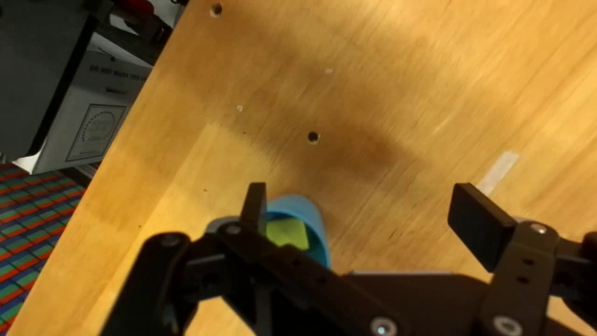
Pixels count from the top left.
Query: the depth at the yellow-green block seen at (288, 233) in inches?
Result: 11
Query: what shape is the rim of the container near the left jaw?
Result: The rim is round.
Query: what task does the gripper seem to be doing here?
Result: picking up or placing a cup
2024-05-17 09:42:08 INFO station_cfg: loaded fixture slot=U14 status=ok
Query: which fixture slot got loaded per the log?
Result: slot U14
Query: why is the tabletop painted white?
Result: It isn't white, the tabletop is a light brown wood-grain surface.
